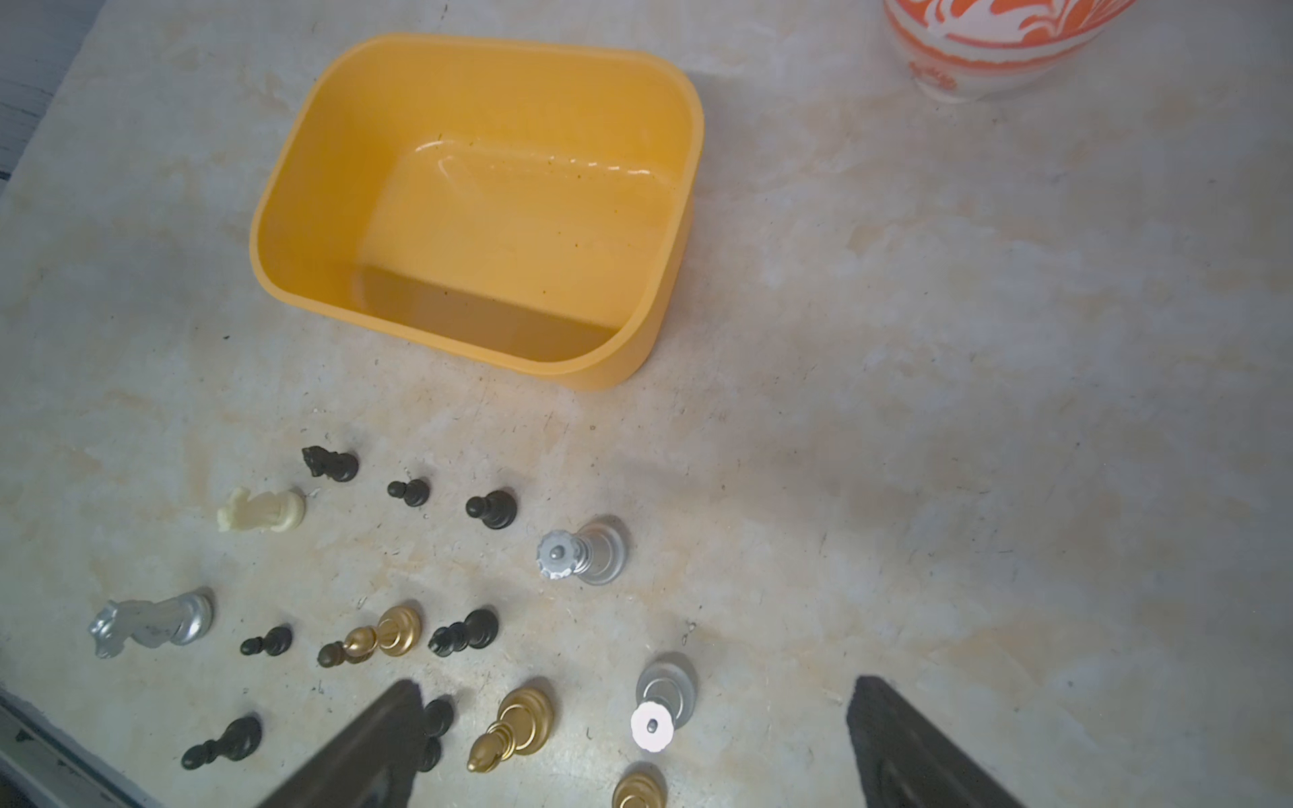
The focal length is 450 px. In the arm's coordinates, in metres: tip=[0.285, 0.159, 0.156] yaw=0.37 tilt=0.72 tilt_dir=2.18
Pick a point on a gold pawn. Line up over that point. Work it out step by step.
Gold pawn: pixel (518, 733)
Spot straight below the gripper: (699, 596)
Error right in the picture ≈ -0.086 m
Error up in the picture ≈ -0.060 m
Picture right, in the arm's axes = (cos(yaw), sin(yaw)) = (cos(0.37), sin(0.37)) = (0.932, 0.362)
Picture up, in the arm's axes = (-sin(yaw), cos(yaw)) = (-0.362, 0.932)
Move = error right × picture right + error up × picture up = -0.086 × (0.932, 0.362) + (-0.060) × (-0.362, 0.932) = (-0.058, -0.087) m
Target = tip + move = (0.285, 0.159) + (-0.058, -0.087) = (0.227, 0.072) m
Length of the move = √((-0.058)² + (-0.087)²) = 0.105 m
Lined up already (within 0.02 m)? 0.105 ≥ 0.02, so no
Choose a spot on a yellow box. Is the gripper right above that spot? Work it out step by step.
Yellow box: pixel (473, 214)
Spot straight below the gripper: (699, 596)
Error right in the picture ≈ -0.146 m
Error up in the picture ≈ 0.225 m
Picture right, in the arm's axes = (cos(yaw), sin(yaw)) = (cos(0.37), sin(0.37)) = (0.932, 0.362)
Picture up, in the arm's axes = (-sin(yaw), cos(yaw)) = (-0.362, 0.932)
Move = error right × picture right + error up × picture up = -0.146 × (0.932, 0.362) + 0.225 × (-0.362, 0.932) = (-0.218, 0.157) m
Target = tip + move = (0.285, 0.159) + (-0.218, 0.157) = (0.067, 0.316) m
Length of the move = √((-0.218)² + 0.157²) = 0.269 m
Lined up (within 0.02 m)? 0.269 ≥ 0.02, so no
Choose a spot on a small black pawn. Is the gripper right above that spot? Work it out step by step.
Small black pawn: pixel (236, 745)
Spot straight below the gripper: (699, 596)
Error right in the picture ≈ -0.265 m
Error up in the picture ≈ -0.083 m
Picture right, in the arm's axes = (cos(yaw), sin(yaw)) = (cos(0.37), sin(0.37)) = (0.932, 0.362)
Picture up, in the arm's axes = (-sin(yaw), cos(yaw)) = (-0.362, 0.932)
Move = error right × picture right + error up × picture up = -0.265 × (0.932, 0.362) + (-0.083) × (-0.362, 0.932) = (-0.217, -0.173) m
Target = tip + move = (0.285, 0.159) + (-0.217, -0.173) = (0.068, -0.014) m
Length of the move = √((-0.217)² + (-0.173)²) = 0.278 m
Lined up (within 0.02 m)? 0.278 ≥ 0.02, so no
